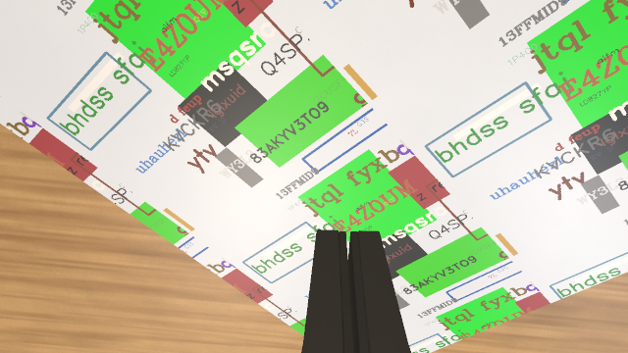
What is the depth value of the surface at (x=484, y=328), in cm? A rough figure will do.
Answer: approx. 24 centimetres
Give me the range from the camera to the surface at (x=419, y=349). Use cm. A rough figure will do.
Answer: approx. 25 centimetres
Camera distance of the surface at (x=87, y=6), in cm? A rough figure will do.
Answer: approx. 15 centimetres
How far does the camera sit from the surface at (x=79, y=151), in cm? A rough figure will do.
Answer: approx. 18 centimetres
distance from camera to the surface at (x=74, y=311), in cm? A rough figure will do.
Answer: approx. 25 centimetres
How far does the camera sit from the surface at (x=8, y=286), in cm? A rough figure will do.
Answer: approx. 24 centimetres
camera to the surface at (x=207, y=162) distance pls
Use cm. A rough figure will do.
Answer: approx. 18 centimetres
